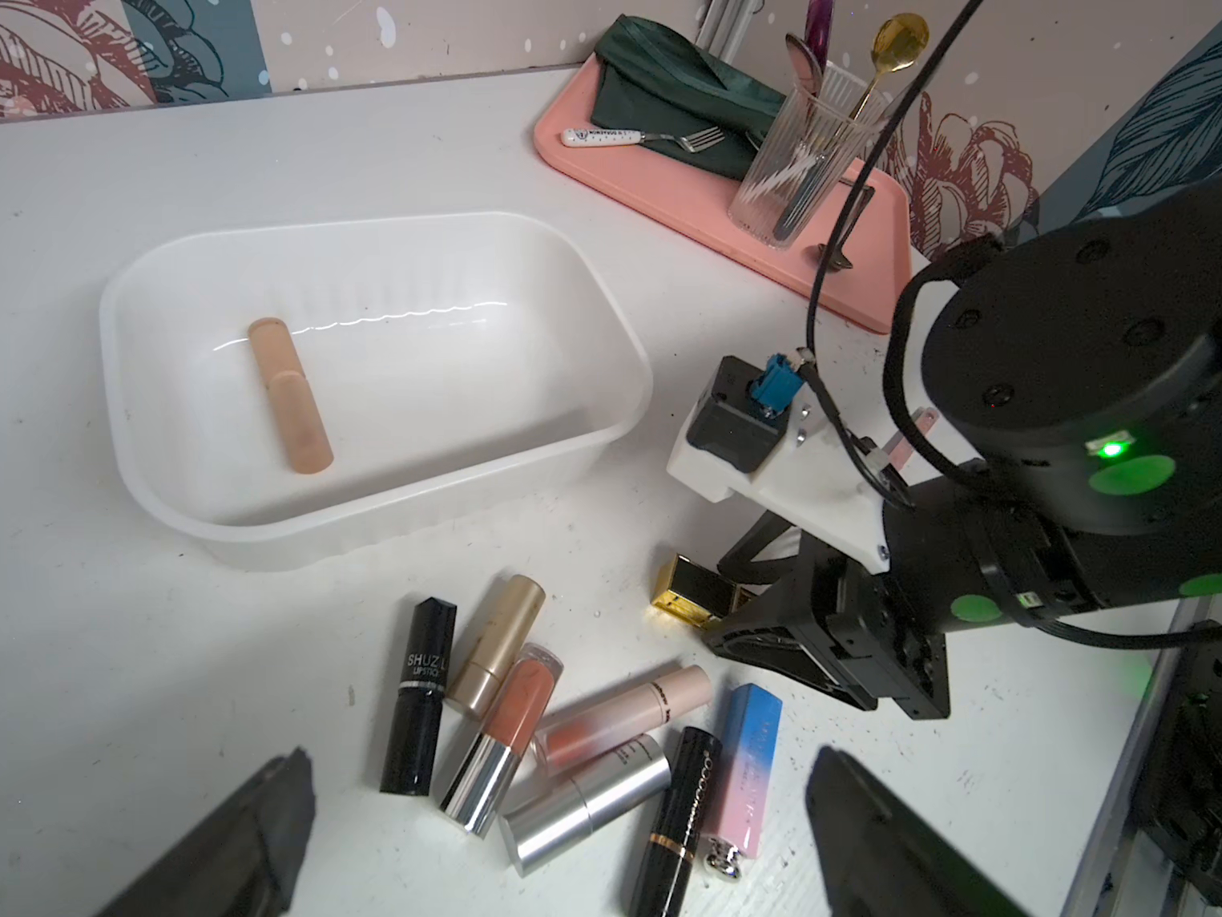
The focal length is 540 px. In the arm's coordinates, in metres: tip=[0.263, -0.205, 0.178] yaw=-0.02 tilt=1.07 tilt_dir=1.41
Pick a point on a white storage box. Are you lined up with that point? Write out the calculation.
White storage box: pixel (472, 358)
Spot straight below the gripper: (466, 818)
Error right in the image ≈ -0.019 m
Error up in the image ≈ 0.240 m
Image right, in the arm's axes = (cos(yaw), sin(yaw)) = (cos(-0.02), sin(-0.02)) = (1.000, -0.020)
Image up, in the arm's axes = (-sin(yaw), cos(yaw)) = (0.020, 1.000)
Move = error right × image right + error up × image up = -0.019 × (1.000, -0.020) + 0.240 × (0.020, 1.000) = (-0.014, 0.240) m
New position = tip + move = (0.263, -0.205) + (-0.014, 0.240) = (0.249, 0.035) m
Length of the move = √((-0.014)² + 0.240²) = 0.240 m
Lined up (within 0.02 m)? 0.240 ≥ 0.02, so no
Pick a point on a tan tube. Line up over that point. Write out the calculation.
Tan tube: pixel (291, 398)
Spot straight below the gripper: (466, 818)
Error right in the image ≈ -0.110 m
Error up in the image ≈ 0.175 m
Image right, in the arm's axes = (cos(yaw), sin(yaw)) = (cos(-0.02), sin(-0.02)) = (1.000, -0.020)
Image up, in the arm's axes = (-sin(yaw), cos(yaw)) = (0.020, 1.000)
Move = error right × image right + error up × image up = -0.110 × (1.000, -0.020) + 0.175 × (0.020, 1.000) = (-0.106, 0.177) m
New position = tip + move = (0.263, -0.205) + (-0.106, 0.177) = (0.157, -0.028) m
Length of the move = √((-0.106)² + 0.177²) = 0.206 m
Already lined up (within 0.02 m)? 0.206 ≥ 0.02, so no
